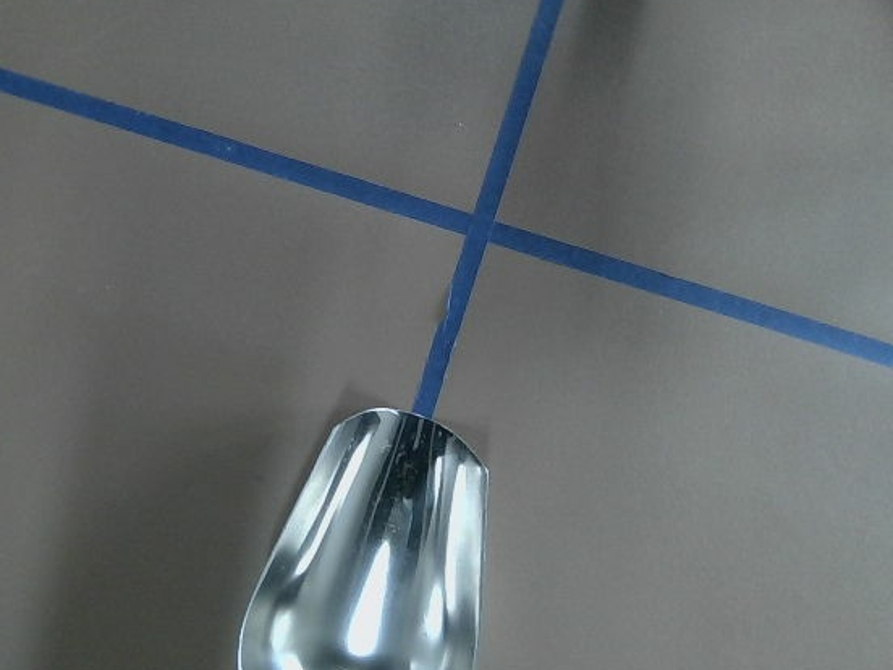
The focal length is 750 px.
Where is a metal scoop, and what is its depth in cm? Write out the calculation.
Position in the image: (363, 615)
Edge pixels: (262, 580), (479, 601)
Size in the image = √((479 - 262)² + (601 - 580)²) = 218 px
True size ≈ 9.4 cm
Depth = focal length × true size / size in the image = 750 × 9.4 / 218 = 32.3 cm
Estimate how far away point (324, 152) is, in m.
0.34
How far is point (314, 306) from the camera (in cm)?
33.7
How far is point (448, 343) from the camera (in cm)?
33.9
